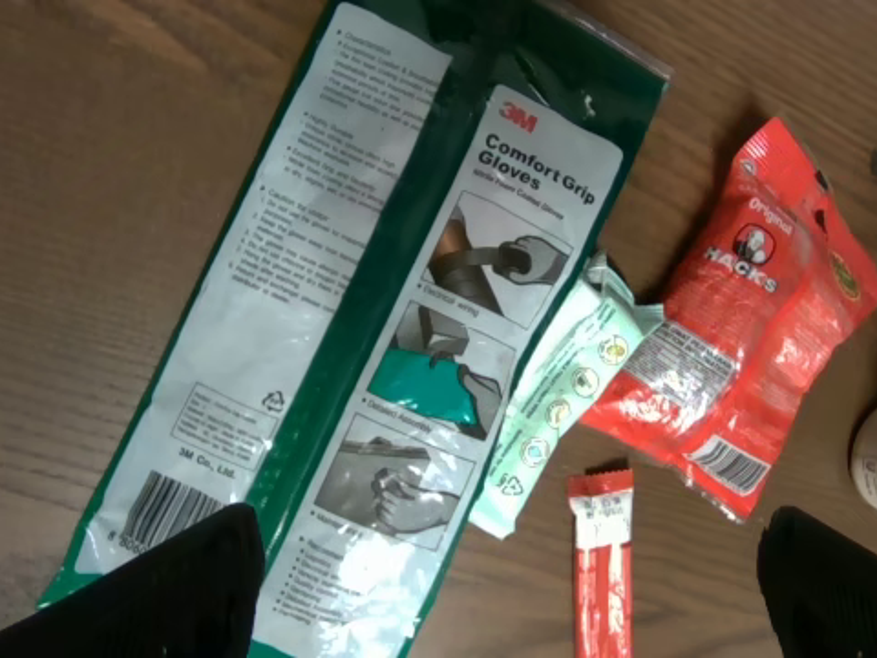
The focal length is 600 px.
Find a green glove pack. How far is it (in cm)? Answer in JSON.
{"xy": [468, 106], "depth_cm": 23.3}
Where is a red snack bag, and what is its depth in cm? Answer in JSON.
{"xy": [777, 289], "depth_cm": 26.2}
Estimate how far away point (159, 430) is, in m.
0.225
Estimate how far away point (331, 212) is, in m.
0.231
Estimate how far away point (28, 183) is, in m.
0.215
